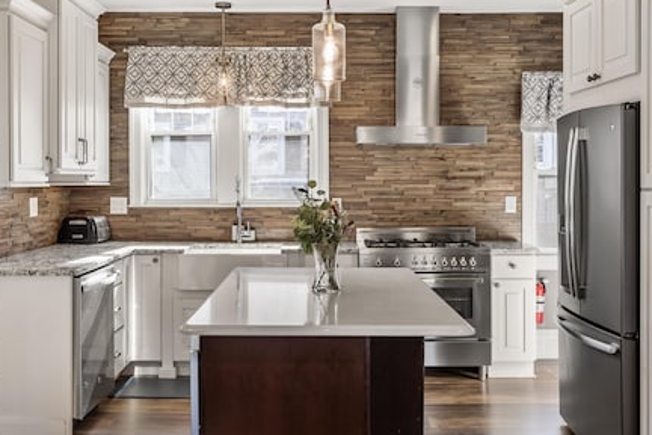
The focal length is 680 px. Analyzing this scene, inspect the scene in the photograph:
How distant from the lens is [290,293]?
2.78m

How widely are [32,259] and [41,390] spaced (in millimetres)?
765

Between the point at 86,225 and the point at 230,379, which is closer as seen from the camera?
the point at 230,379

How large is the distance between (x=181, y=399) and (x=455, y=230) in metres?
2.31

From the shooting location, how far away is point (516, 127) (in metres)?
5.23

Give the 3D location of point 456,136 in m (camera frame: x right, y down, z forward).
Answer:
(0.94, -0.58, 4.92)

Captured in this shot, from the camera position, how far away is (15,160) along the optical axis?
3.53m

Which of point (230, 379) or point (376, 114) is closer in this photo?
point (230, 379)

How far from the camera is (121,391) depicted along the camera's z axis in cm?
444

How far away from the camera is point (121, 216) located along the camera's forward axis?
5211 mm

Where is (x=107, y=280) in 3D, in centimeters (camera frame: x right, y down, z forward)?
(-129, 37, 407)

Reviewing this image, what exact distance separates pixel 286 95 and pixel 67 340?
241cm

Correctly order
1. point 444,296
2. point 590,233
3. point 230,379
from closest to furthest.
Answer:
1. point 230,379
2. point 590,233
3. point 444,296

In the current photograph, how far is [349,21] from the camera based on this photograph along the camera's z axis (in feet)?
17.0

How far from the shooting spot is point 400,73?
5.06 meters

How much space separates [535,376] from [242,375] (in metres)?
3.11

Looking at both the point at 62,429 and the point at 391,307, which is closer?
the point at 391,307

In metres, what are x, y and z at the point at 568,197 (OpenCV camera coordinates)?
(1.23, -0.10, 3.48)

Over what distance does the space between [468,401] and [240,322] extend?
251 centimetres

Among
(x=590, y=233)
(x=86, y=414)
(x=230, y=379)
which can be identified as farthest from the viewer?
(x=86, y=414)

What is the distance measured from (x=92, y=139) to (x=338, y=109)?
70.9 inches

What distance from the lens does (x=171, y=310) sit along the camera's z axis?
4.71 metres

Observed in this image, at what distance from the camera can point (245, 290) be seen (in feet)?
9.46
